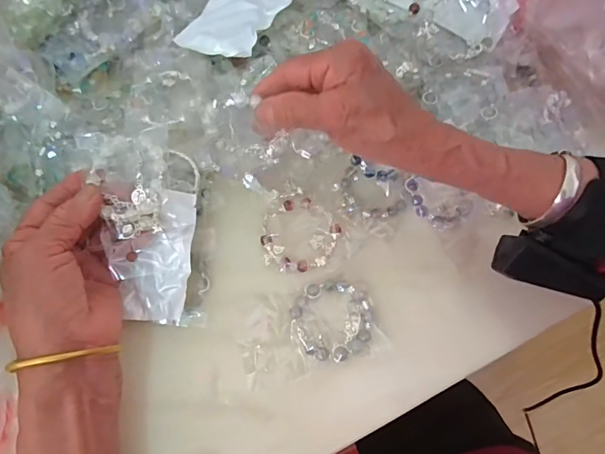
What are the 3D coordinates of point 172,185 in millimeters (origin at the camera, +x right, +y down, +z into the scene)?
(-103, -33, 323)

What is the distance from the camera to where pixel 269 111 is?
26.9 cm

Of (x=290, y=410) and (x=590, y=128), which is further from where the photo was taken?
(x=590, y=128)

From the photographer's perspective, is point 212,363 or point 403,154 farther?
point 212,363

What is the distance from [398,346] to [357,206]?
0.377ft

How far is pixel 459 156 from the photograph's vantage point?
0.813 feet

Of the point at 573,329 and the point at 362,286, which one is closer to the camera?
the point at 362,286

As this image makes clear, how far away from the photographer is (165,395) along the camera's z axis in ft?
0.933

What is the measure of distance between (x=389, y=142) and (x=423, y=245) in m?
0.113

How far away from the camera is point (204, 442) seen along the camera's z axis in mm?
276

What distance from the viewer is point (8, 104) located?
0.343m

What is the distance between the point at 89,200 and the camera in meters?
0.267

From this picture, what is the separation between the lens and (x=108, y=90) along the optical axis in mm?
381

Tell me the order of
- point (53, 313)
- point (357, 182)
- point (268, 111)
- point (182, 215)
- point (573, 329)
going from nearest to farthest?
point (53, 313), point (268, 111), point (182, 215), point (357, 182), point (573, 329)

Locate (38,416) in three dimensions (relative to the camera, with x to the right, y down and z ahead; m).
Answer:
(-0.144, 0.103, 0.222)

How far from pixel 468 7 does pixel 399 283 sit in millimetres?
255

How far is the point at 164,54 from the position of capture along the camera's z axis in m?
0.374

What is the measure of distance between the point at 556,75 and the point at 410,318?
0.270m

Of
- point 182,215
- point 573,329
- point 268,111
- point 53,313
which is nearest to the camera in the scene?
point 53,313

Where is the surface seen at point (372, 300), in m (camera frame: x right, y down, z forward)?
(0.053, 0.056, 0.312)

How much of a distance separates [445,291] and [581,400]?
1.123m

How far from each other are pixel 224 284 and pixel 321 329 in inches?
3.20

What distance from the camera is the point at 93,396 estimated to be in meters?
0.241
